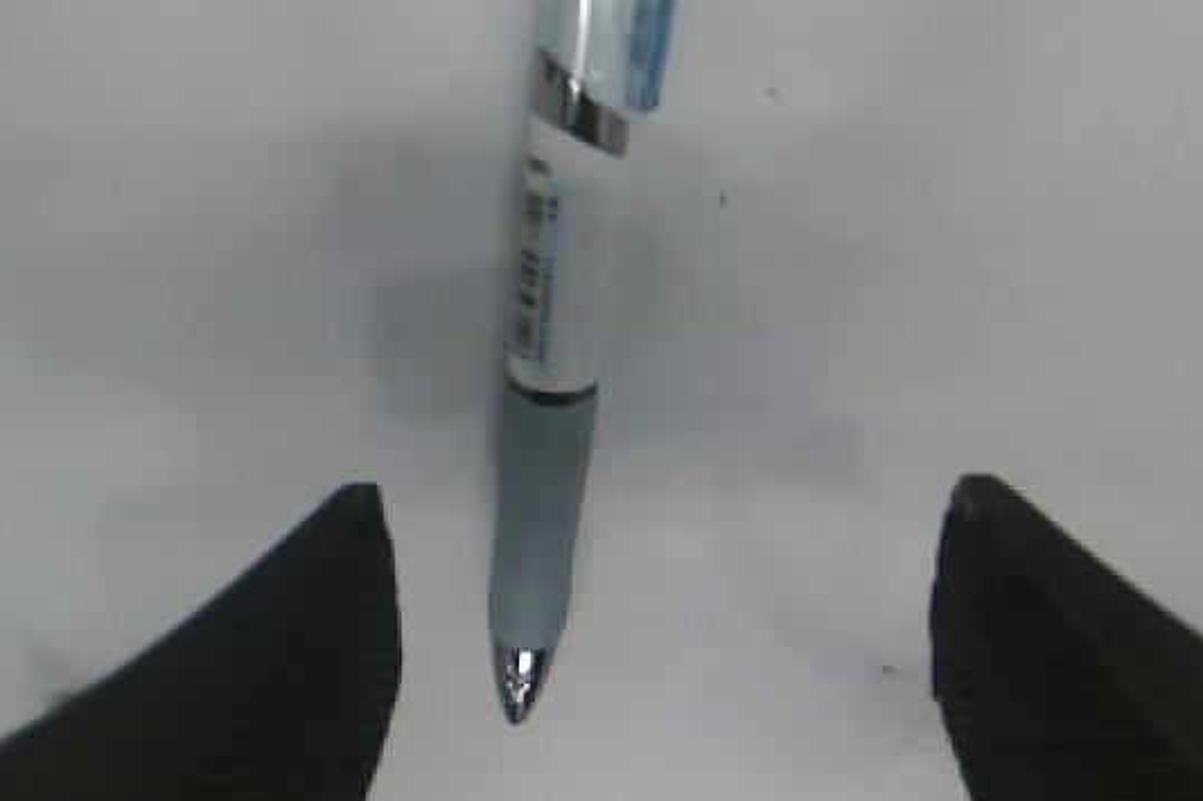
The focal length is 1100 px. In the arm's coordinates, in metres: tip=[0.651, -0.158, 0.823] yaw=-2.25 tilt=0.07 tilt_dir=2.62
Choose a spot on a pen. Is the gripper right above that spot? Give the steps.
Pen: at (558, 301)
Where the gripper would land: (652, 348)
Offset right in the picture ≈ -0.011 m
Offset up in the picture ≈ 0.013 m
Picture right, in the arm's axes = (cos(yaw), sin(yaw)) = (cos(-2.25), sin(-2.25)) = (-0.628, -0.778)
Picture up, in the arm's axes = (-sin(yaw), cos(yaw)) = (0.778, -0.628)
Move = offset right × picture right + offset up × picture up = -0.011 × (-0.628, -0.778) + 0.013 × (0.778, -0.628) = (0.017, 0.000) m
Goal = tip + move = (0.651, -0.158) + (0.017, 0.000) = (0.668, -0.158) m
Distance to move = √(0.017² + 0.000²) = 0.017 m
Lined up (within 0.02 m)? 0.017 < 0.02, so yes
